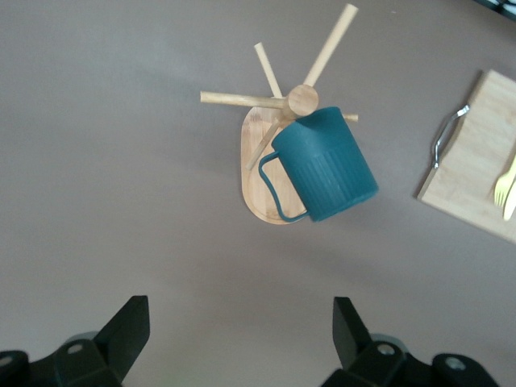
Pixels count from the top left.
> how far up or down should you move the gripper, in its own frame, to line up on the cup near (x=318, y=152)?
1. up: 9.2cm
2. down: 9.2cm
1.
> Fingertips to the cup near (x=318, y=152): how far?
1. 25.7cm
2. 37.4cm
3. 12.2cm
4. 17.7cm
4.
